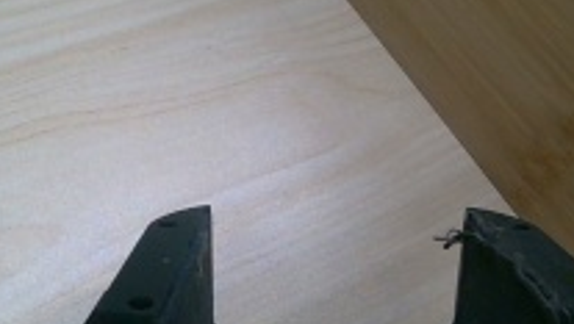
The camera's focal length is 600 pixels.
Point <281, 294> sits 13.3 cm from the camera.
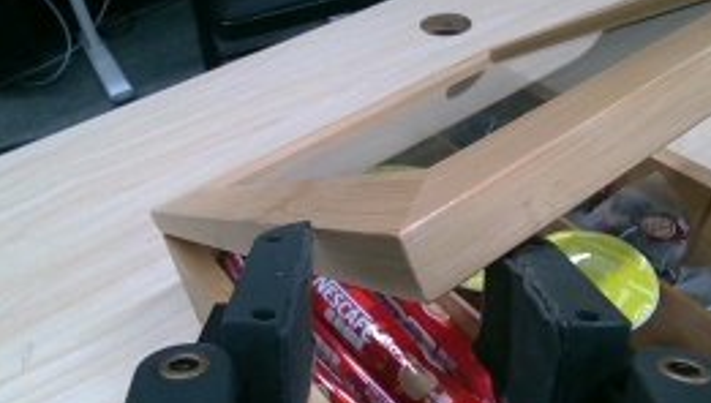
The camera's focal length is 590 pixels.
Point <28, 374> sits 31.6 cm from the camera.
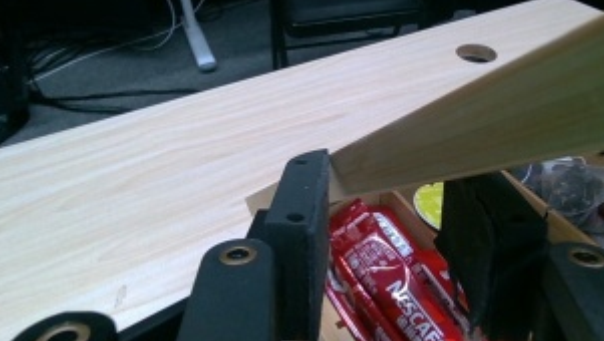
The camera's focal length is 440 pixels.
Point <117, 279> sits 31.6 cm from the camera.
